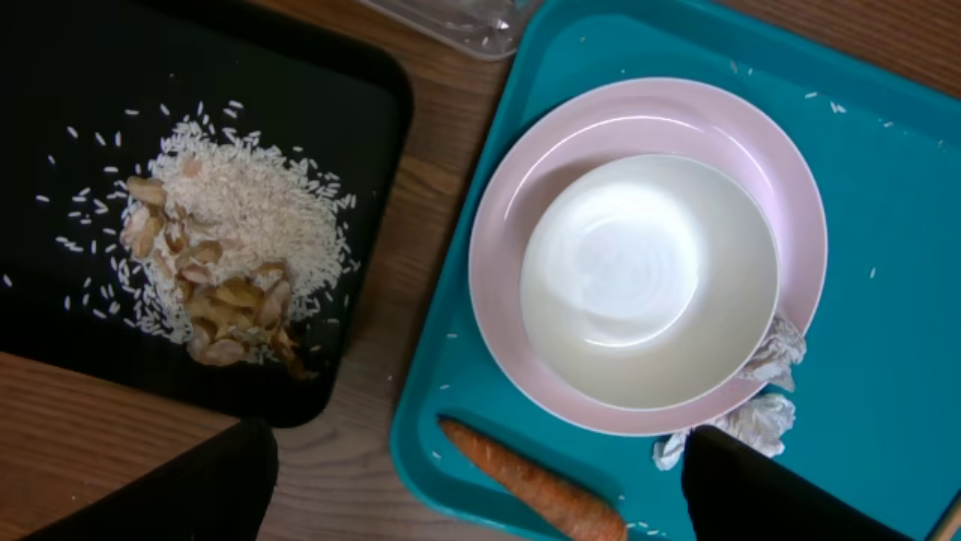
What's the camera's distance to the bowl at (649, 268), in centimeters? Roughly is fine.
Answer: 27cm.
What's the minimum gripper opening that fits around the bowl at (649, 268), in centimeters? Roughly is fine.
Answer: 12cm.
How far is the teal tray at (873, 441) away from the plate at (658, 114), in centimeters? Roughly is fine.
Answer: 24cm.
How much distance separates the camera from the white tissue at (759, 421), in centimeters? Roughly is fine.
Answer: 26cm.
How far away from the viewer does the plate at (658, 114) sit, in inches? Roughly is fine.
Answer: 10in.
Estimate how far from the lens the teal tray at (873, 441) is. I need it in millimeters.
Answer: 293mm.
